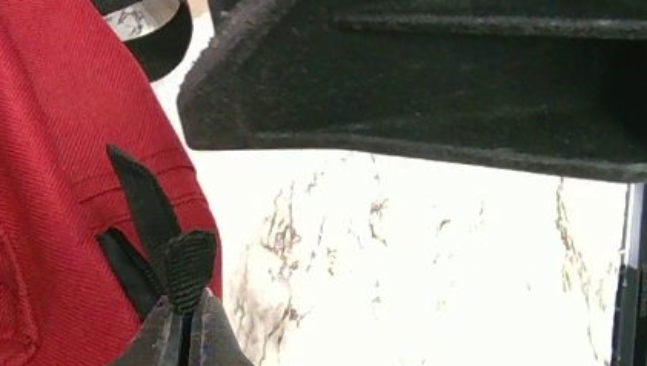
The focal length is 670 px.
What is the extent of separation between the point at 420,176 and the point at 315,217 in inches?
2.77

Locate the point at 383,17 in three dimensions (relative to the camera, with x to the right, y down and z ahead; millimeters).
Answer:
(9, -25, 105)

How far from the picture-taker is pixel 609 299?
1.323 feet

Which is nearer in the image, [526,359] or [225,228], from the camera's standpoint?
[225,228]

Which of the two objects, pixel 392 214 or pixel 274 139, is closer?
pixel 274 139

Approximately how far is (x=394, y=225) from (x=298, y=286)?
0.216 ft

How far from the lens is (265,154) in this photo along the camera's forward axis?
0.332 metres

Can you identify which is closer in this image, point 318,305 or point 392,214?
point 318,305

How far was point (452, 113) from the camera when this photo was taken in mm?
116

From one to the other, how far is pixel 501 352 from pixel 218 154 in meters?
0.179

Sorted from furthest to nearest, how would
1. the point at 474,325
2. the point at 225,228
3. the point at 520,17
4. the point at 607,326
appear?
the point at 607,326, the point at 474,325, the point at 225,228, the point at 520,17

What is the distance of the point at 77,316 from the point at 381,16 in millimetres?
115

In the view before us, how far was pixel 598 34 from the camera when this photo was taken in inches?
3.85

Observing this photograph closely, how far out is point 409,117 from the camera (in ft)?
0.382

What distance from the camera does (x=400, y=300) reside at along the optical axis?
13.35 inches

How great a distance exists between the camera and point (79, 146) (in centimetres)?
19.5

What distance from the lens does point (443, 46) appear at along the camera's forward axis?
0.109m

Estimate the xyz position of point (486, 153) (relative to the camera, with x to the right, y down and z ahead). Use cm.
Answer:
(2.5, -0.5, 11.1)

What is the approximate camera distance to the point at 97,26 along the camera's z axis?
0.221m

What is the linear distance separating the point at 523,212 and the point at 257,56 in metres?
0.313

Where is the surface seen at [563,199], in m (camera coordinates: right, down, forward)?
(0.138, 0.010, 0.413)

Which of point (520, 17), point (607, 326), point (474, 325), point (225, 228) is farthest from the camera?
point (607, 326)

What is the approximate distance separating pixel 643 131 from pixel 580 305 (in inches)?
12.23
